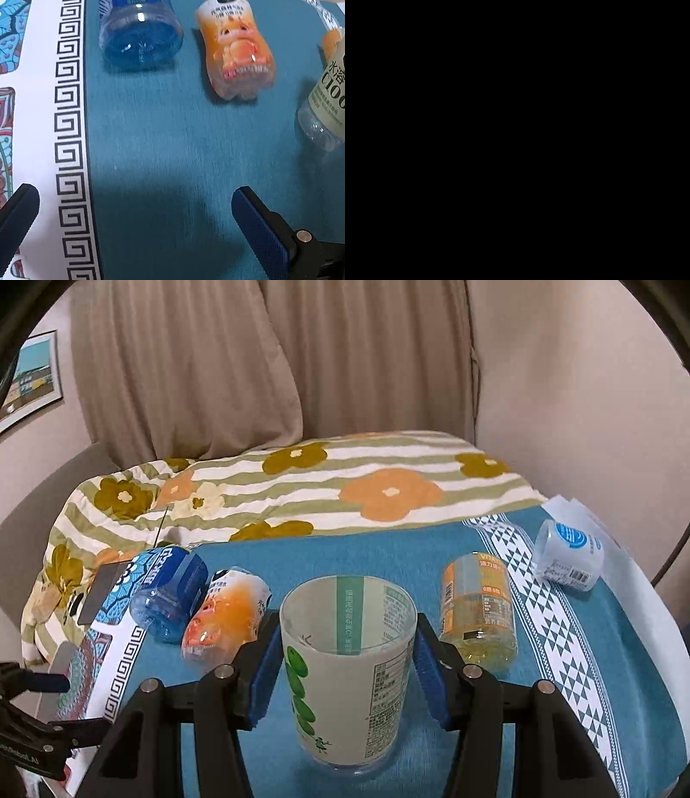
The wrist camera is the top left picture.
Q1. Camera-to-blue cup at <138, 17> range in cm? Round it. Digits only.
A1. 14

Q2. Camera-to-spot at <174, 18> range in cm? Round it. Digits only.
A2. 15

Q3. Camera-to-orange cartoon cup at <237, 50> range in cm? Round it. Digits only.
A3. 16

